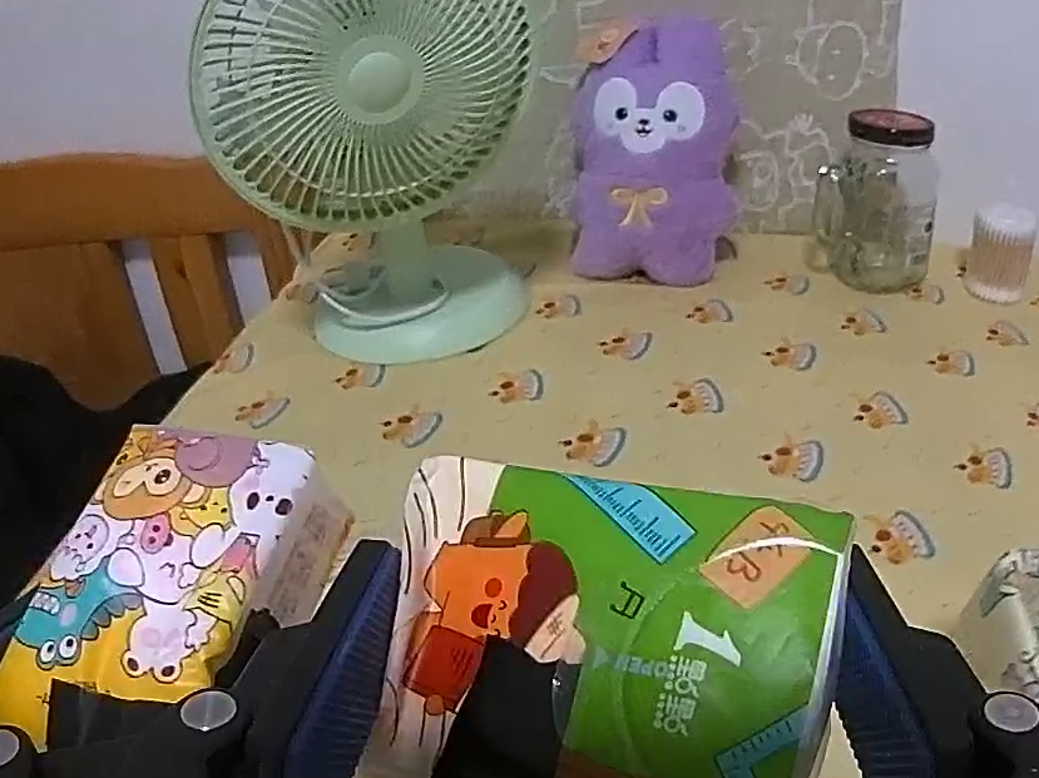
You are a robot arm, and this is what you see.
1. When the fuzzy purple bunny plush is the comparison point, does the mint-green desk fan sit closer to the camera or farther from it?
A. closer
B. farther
A
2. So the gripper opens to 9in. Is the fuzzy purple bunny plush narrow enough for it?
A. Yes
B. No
A
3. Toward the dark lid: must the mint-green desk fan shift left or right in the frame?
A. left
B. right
B
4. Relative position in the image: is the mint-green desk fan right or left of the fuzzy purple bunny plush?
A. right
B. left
B
